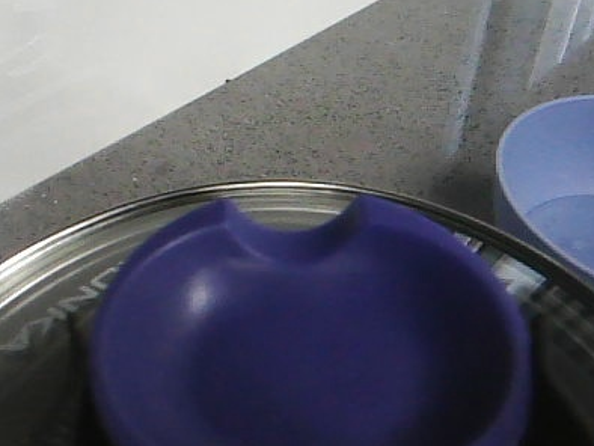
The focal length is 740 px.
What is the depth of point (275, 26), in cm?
51.8
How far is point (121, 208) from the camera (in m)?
0.185
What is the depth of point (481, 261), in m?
0.122
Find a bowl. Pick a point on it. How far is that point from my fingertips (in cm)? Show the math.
Where the fingertips would meet: pixel (310, 368), depth ≈ 11.6 cm
Bowl: pixel (317, 386), depth ≈ 11.1 cm
Forward = object depth − fingertip depth = 11.1 − 11.6 = -0.5 cm
Right of the fingertips ≈ 0.1 cm
Down from the fingertips ≈ 0.1 cm
Straight-line distance = √(forward² + right² + down²) = √((-0.5)² + 0.1² + 0.1²) = 0.5 cm
